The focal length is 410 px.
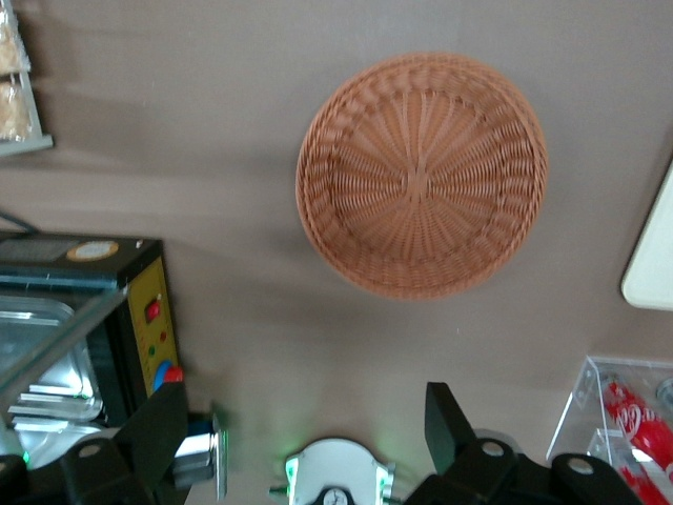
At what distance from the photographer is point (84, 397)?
577mm

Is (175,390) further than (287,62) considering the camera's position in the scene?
No

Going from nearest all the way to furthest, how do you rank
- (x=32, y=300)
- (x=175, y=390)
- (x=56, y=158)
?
(x=175, y=390), (x=32, y=300), (x=56, y=158)

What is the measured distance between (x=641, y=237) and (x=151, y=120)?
0.66 metres

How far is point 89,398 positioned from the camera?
57.5 centimetres

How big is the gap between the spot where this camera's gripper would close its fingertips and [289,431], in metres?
0.62

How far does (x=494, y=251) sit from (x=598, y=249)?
0.16m

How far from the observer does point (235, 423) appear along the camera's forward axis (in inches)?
28.60

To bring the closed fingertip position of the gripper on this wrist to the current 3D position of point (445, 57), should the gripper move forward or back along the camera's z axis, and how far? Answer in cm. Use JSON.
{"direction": "forward", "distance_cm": 26.2}

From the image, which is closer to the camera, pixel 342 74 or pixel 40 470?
pixel 40 470

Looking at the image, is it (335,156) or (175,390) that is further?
(335,156)

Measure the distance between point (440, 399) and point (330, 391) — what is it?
58.4cm

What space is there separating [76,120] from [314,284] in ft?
1.26

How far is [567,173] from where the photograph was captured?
517 mm

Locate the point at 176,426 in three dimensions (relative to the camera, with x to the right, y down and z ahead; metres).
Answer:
(-0.057, 0.059, 0.141)

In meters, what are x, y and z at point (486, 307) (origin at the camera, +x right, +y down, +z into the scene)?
(0.217, 0.073, 0.602)

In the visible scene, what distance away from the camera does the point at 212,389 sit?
0.70 meters

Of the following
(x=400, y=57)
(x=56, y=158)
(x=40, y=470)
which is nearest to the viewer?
(x=40, y=470)

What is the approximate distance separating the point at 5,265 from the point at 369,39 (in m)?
0.51

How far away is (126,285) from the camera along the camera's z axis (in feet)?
1.64

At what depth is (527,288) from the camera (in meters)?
0.59

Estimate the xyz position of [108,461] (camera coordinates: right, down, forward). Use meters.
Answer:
(-0.057, 0.051, 0.101)

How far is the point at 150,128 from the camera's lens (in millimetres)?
528

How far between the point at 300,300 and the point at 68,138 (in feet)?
1.25

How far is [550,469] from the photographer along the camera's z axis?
100 millimetres

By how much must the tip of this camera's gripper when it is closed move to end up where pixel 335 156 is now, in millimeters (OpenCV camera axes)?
(8, -180, 349)

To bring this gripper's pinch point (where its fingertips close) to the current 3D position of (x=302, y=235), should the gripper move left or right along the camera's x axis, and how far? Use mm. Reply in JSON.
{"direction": "left", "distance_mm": 40}
